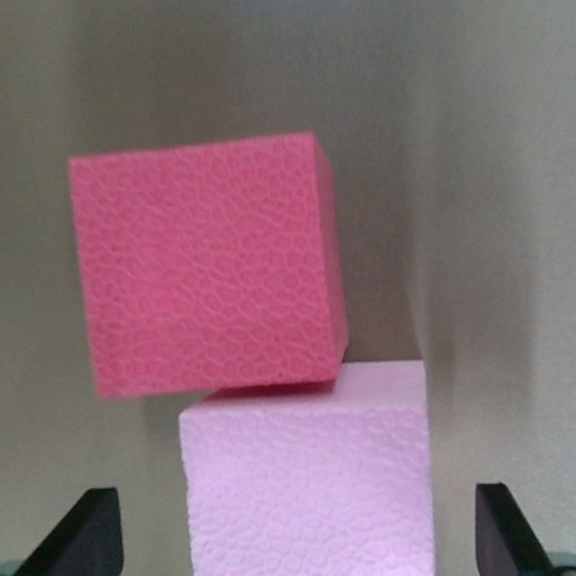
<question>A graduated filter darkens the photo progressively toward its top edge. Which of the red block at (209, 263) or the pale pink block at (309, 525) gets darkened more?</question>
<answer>the red block</answer>
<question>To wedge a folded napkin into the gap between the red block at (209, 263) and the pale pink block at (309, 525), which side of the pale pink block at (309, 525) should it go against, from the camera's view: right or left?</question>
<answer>left</answer>
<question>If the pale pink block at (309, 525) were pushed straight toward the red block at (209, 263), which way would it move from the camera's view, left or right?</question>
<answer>left</answer>
